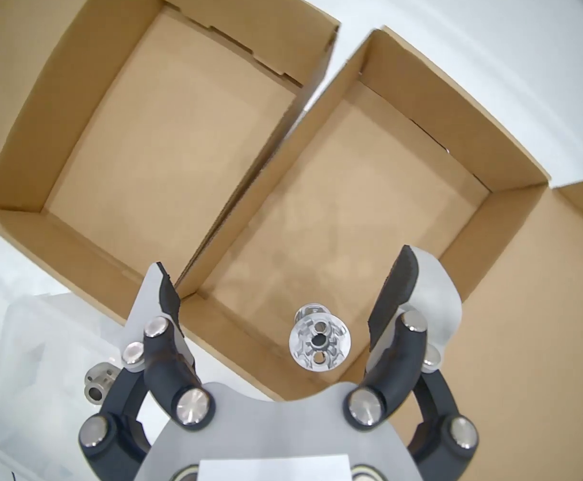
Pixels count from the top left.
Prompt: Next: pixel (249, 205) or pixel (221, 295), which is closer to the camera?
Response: Pixel (249, 205) is in front.

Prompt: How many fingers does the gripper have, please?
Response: The gripper has two fingers.

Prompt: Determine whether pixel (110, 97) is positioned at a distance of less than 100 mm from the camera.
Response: no

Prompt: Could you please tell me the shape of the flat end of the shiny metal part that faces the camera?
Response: The end facing the camera is round, with holes in it.

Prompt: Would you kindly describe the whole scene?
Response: A grey and black gripper is held above open brown cardboard boxes on a white surface. A shiny silver metal part sits in the box between the gripper's fingers, while the box to the upper left looks empty. Another metal part is partly visible at the lower left, near a translucent container.

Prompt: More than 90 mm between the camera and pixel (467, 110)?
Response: yes

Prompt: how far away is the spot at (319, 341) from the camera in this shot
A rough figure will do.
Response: Estimated at 216 mm.

